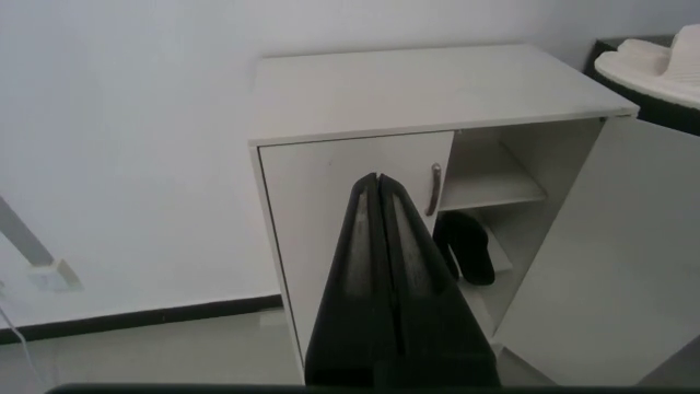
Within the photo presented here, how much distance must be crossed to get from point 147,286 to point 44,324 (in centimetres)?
37.4

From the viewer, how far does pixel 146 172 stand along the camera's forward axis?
0.81 m

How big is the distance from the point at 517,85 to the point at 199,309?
1.12m

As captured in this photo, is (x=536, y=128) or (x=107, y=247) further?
(x=107, y=247)

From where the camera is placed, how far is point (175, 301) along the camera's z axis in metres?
1.15

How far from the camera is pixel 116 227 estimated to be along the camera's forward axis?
0.91 m

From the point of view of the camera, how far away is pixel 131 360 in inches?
43.62

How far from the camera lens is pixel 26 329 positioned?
1.11 metres

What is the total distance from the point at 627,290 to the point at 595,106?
0.39m

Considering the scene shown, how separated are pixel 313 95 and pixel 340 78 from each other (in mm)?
81

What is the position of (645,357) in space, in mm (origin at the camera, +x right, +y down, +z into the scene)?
(611, 321, 726)

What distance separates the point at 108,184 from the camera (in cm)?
81.7

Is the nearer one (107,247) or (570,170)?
(570,170)

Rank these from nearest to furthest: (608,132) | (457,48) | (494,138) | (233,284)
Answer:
1. (608,132)
2. (457,48)
3. (494,138)
4. (233,284)

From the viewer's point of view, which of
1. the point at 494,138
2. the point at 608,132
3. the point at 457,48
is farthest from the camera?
the point at 494,138

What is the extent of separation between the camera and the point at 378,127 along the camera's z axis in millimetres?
493

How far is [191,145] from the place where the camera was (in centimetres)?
78.3

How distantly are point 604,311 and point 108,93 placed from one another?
1.10m

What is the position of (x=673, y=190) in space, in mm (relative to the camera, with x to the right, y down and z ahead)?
(526, -18, 572)

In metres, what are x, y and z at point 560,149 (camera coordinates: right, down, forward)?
(0.425, -0.106, 0.713)

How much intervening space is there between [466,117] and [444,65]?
0.20m

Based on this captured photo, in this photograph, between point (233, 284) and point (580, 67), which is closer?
point (580, 67)

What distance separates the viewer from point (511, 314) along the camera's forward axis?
953mm
